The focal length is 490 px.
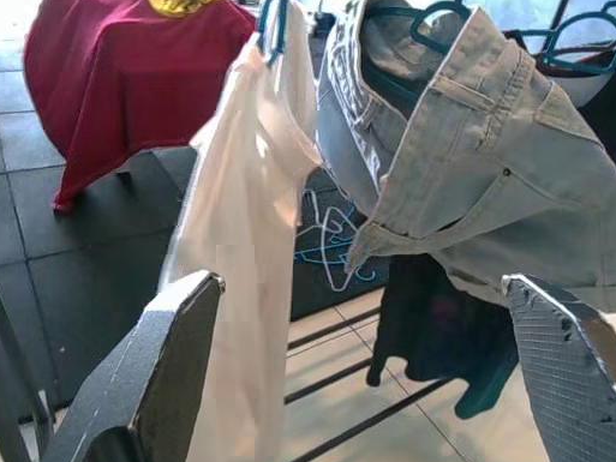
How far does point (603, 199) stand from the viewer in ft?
1.209

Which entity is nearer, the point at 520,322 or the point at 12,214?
the point at 520,322

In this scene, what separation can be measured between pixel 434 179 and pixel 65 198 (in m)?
1.183

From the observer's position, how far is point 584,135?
34.4 centimetres

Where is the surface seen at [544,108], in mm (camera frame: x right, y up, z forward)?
(172, 89, 342)

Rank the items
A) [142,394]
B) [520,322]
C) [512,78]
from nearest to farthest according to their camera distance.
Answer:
[142,394] → [520,322] → [512,78]

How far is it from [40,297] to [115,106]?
0.468 m

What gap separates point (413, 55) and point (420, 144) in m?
0.118

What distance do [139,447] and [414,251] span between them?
1.278ft

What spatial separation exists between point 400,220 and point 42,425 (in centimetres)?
76.3

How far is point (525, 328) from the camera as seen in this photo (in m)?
0.101

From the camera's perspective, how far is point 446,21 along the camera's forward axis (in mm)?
419

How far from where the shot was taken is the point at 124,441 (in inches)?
2.64

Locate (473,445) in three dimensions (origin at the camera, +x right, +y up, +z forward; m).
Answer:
(0.343, -0.444, 0.993)

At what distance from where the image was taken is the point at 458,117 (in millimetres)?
350

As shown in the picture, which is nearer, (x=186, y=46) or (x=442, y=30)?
(x=442, y=30)

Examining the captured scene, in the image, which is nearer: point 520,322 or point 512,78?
point 520,322

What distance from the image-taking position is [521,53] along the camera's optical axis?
34.2 centimetres

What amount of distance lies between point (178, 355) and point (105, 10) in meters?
1.476

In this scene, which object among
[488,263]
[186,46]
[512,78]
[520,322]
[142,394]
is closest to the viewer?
[142,394]

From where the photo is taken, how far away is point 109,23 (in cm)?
118.0

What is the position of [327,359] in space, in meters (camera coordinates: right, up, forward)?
(0.044, -0.284, 1.087)

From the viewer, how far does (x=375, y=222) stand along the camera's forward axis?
403 millimetres
